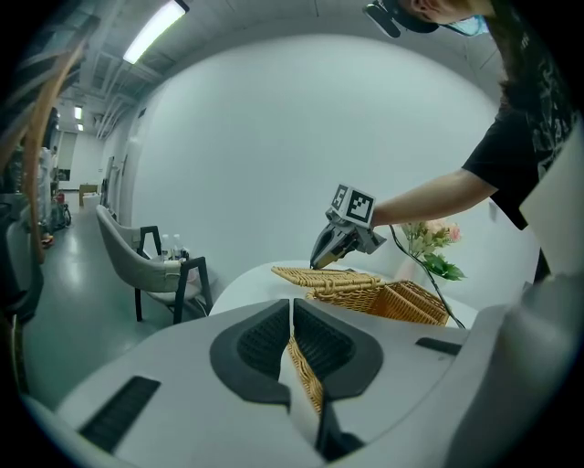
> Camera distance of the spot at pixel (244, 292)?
approximately 25.6 cm
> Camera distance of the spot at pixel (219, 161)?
approximately 70.4 cm
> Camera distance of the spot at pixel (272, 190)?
approximately 63.8 cm
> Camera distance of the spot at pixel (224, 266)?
approximately 77.0 cm
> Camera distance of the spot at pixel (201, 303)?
approximately 87.1 cm
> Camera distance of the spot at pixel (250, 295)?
approximately 25.0 cm
